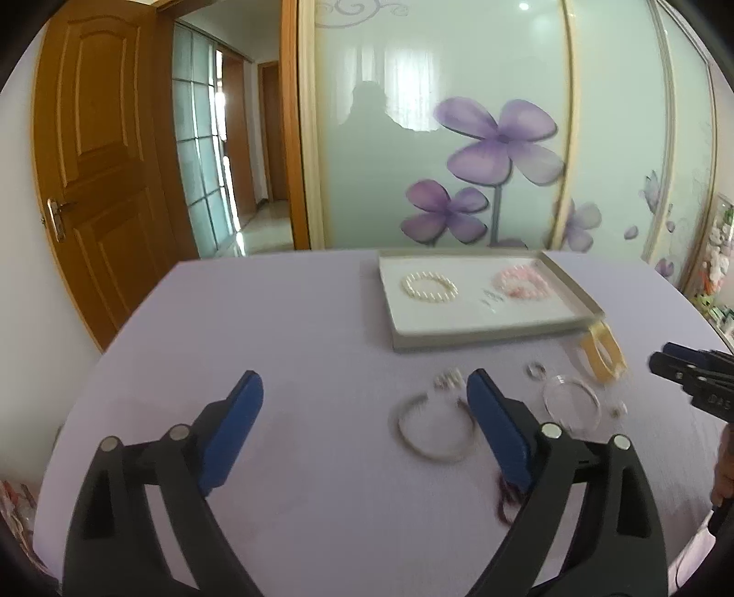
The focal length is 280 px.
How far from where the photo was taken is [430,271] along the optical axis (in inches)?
16.18

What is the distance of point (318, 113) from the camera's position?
2.000 ft

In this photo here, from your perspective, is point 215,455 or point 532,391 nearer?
point 215,455

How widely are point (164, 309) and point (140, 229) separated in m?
1.146

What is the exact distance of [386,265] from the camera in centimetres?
42.0

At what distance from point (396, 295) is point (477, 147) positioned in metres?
0.596

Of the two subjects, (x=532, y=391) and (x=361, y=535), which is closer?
(x=361, y=535)

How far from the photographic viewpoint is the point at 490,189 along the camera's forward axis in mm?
747

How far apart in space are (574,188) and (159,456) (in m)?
1.160

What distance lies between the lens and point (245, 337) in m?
0.303

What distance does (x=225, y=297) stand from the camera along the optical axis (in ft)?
1.212

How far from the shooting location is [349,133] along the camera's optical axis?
0.648m

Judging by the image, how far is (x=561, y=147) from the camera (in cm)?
64.9

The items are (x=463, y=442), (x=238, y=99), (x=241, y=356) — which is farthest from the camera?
(x=238, y=99)

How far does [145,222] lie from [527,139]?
1.679 m

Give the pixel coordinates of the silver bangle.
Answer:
[434, 425]

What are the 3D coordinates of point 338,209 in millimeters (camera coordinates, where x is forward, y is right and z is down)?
(772, -77, -257)

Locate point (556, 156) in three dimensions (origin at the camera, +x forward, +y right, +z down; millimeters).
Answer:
(670, 615, -464)
